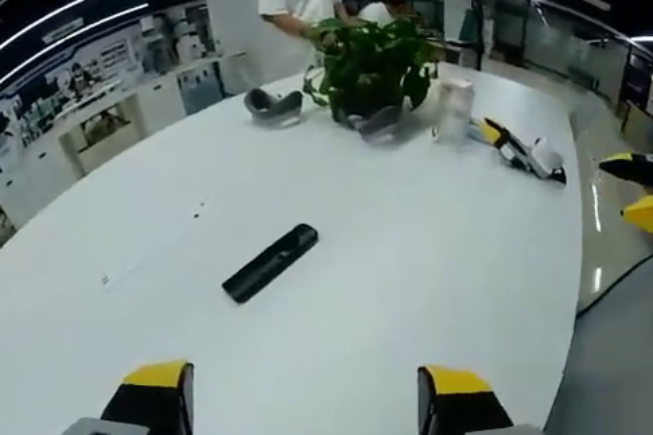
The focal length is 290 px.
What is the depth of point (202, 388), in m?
0.256
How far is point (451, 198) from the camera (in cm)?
43.2
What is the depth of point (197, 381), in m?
0.263
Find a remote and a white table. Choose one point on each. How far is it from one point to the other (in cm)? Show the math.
Remote: at (268, 261), depth ≈ 37.3 cm
White table: at (400, 282), depth ≈ 33.3 cm
Gap across the image ≈ 16.8 cm
Depth gap = 37.3 - 33.3 = 4.0 cm
Distance = sqrt(gap across the image^2 + depth gap^2) = sqrt(16.8^2 + 4.0^2) = 17.3 cm
